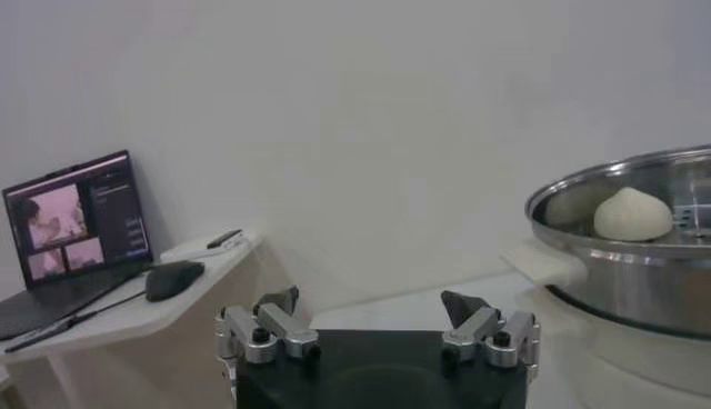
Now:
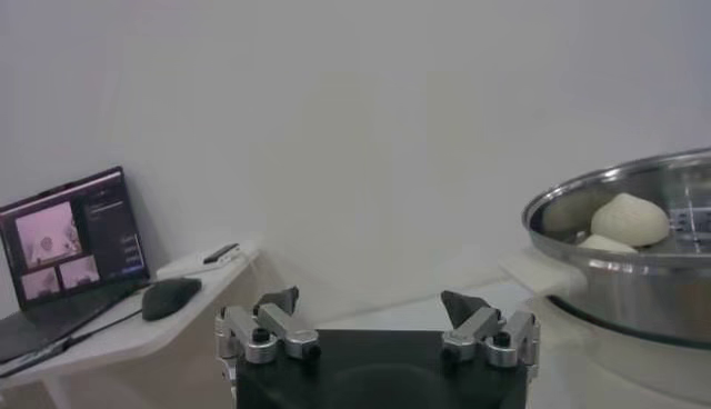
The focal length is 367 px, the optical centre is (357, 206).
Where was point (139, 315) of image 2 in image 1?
[143, 296]
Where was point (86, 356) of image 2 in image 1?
[90, 333]
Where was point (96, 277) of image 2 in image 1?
[100, 258]
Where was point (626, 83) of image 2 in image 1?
[635, 78]
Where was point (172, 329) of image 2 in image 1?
[175, 310]
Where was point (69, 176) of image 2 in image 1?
[76, 158]
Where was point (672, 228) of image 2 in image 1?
[676, 223]
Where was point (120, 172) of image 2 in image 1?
[126, 156]
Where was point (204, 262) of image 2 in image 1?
[208, 247]
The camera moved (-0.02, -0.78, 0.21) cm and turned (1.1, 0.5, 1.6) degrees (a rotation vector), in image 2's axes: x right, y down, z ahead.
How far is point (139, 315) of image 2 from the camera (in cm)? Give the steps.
Same point in image 1: (143, 296)
Lens distortion: small
With the camera's turn undone = (143, 296) rotated by (-1.1, -0.5, -1.6) degrees = (140, 310)
Shift in y = 310 − 315 = -5 px, too small to triangulate
Depth by eye ≈ 56.4 cm
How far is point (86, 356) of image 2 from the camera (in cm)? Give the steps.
Same point in image 1: (90, 333)
Lens distortion: small
With the camera's turn undone = (90, 333) rotated by (-1.1, -0.5, -1.6) degrees = (87, 349)
Shift in y = 349 − 356 = -7 px, too small to triangulate
Depth by eye ≈ 47.7 cm
